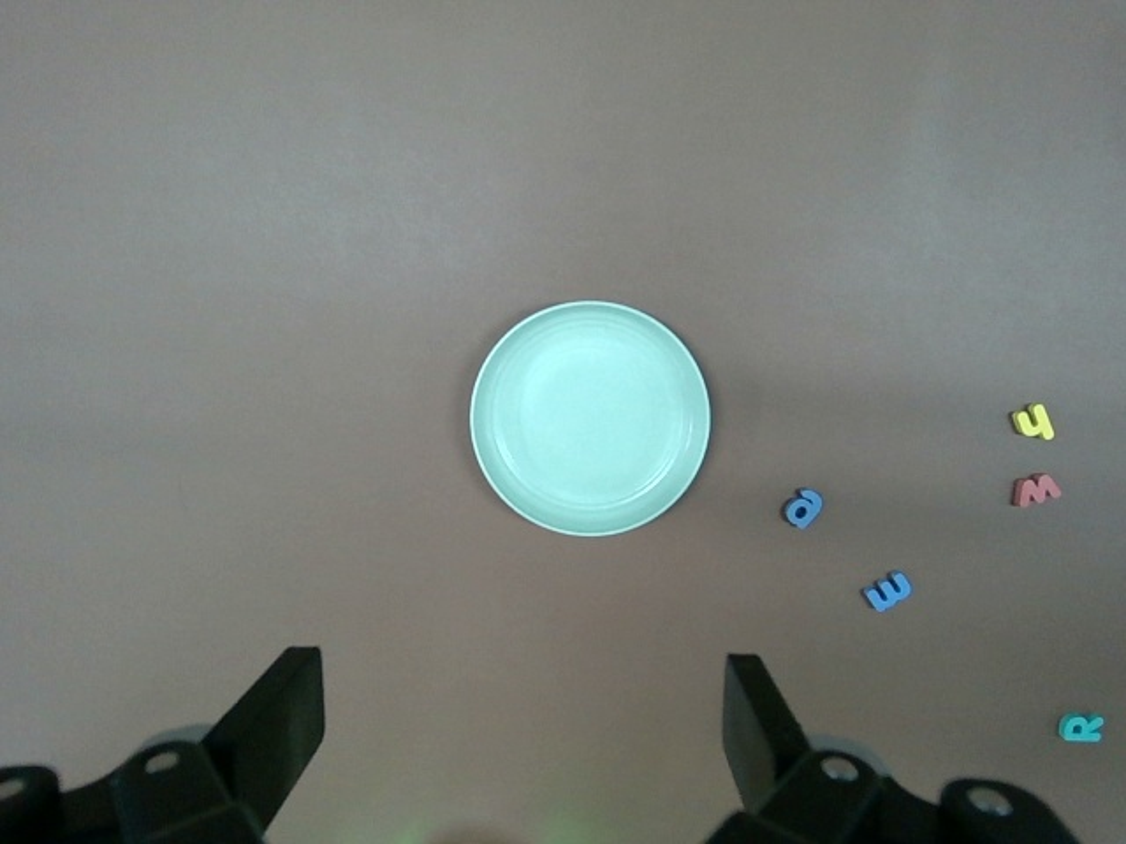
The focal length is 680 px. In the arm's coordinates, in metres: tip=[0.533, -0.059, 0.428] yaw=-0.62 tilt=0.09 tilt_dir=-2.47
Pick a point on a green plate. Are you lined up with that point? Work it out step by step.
Green plate: pixel (588, 412)
Where the gripper would land: (568, 417)
Error right in the image ≈ 0.017 m
Error up in the image ≈ 0.004 m
Image right, in the arm's axes = (cos(yaw), sin(yaw)) = (cos(-0.62), sin(-0.62)) = (0.814, -0.581)
Image up, in the arm's axes = (-sin(yaw), cos(yaw)) = (0.581, 0.814)
Move = error right × image right + error up × image up = 0.017 × (0.814, -0.581) + 0.004 × (0.581, 0.814) = (0.016, -0.007) m
Target = tip + move = (0.533, -0.059) + (0.016, -0.007) = (0.549, -0.066) m
Length of the move = √(0.016² + (-0.007)²) = 0.017 m
Lined up (within 0.02 m)? 0.017 < 0.02, so yes
